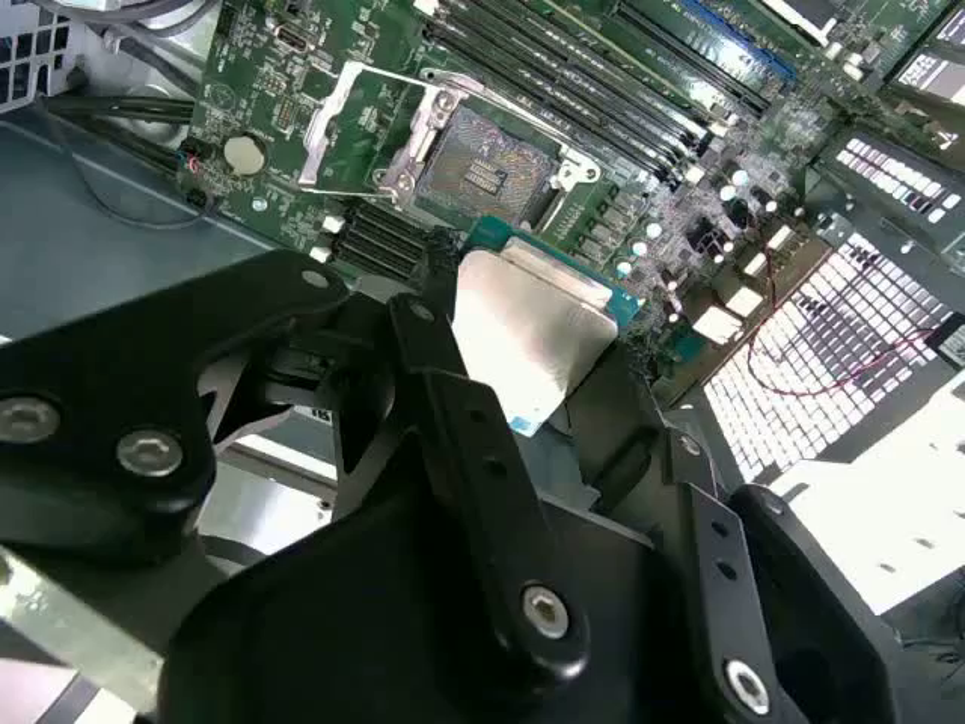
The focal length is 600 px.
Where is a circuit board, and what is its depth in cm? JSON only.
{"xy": [631, 131], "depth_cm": 29.6}
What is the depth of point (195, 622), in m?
0.056
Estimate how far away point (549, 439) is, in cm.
33.7
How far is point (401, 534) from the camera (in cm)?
7.1
